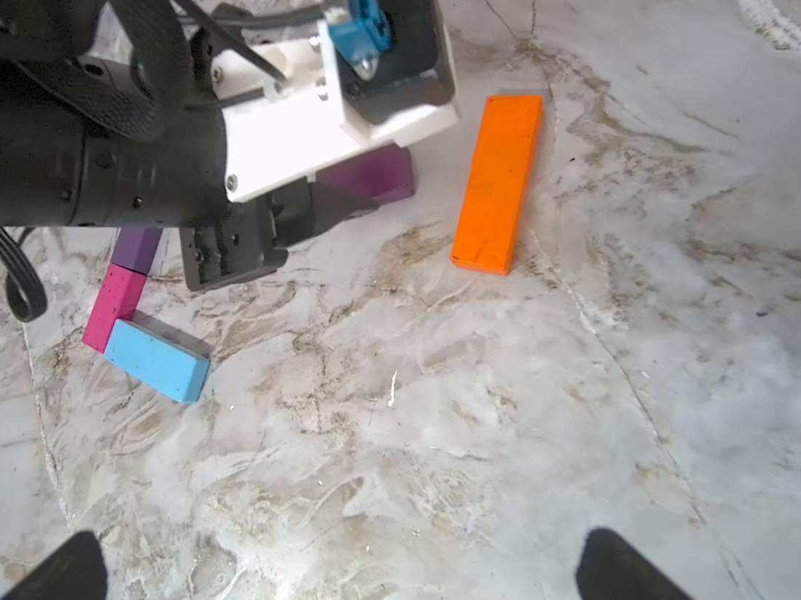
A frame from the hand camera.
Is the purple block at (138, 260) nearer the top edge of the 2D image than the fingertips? Yes.
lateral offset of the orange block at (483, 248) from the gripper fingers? The off-center distance of the orange block at (483, 248) from the gripper centerline is 6.8 cm right.
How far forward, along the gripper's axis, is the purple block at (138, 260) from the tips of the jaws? The along-axis distance from the fingertips to the purple block at (138, 260) works out to 26.8 cm.
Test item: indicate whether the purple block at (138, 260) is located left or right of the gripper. To grasp the purple block at (138, 260), the jaws have to slide left.
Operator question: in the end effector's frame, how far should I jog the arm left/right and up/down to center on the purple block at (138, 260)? To center the purple block at (138, 260) on the tool axis, the gripper moves 15.6 cm left and 6.5 cm down.
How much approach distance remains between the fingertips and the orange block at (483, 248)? In the pointing direction, the distance still to close between the jaws and the orange block at (483, 248) is 16.5 cm.
